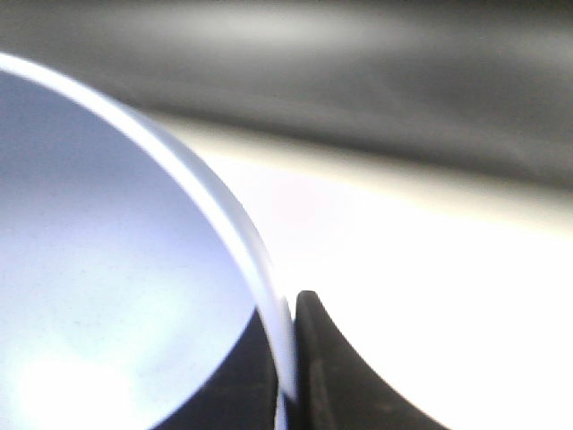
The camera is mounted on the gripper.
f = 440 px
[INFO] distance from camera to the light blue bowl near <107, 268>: 144 mm.
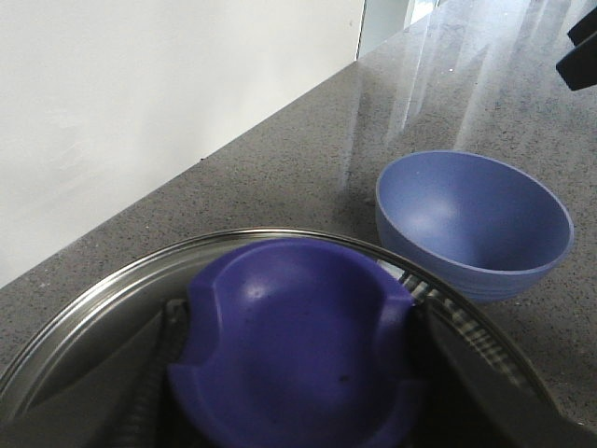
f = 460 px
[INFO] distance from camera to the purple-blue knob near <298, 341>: 115 mm.
